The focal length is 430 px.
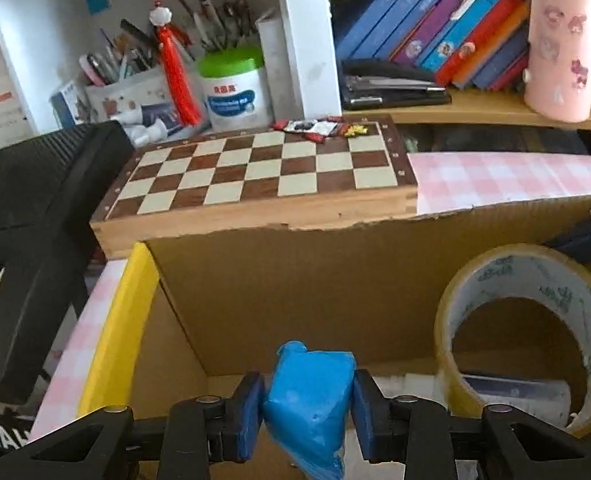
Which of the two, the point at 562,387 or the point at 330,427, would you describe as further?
the point at 562,387

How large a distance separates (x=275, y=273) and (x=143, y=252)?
0.064m

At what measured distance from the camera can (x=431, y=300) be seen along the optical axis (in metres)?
0.212

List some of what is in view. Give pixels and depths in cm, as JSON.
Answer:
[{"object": "blue crumpled packet", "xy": [310, 408], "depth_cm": 11.9}, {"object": "white jar", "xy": [232, 89], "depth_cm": 49.5}, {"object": "pink cup", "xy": [562, 49], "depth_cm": 36.0}, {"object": "open cardboard box", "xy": [283, 283], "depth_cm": 20.7}, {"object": "wooden chessboard", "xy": [266, 174], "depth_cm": 36.3}]

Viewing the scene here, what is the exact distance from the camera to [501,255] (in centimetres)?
17.1

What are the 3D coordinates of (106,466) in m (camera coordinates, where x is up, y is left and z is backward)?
(-0.041, 0.036, -0.065)

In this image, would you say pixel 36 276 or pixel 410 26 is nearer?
pixel 36 276

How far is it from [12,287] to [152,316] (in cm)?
24.6

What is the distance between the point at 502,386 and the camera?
19.2cm

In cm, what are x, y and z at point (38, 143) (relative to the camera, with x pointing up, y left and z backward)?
(13.6, 34.4, -49.0)

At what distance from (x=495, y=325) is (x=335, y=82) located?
11.62 inches

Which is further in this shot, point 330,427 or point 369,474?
point 369,474

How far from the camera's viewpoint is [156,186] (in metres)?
0.379

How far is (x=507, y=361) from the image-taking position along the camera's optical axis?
234 mm

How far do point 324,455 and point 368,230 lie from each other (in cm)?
10.3

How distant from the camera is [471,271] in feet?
0.560

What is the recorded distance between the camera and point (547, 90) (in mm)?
399

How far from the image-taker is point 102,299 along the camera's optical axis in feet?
1.106
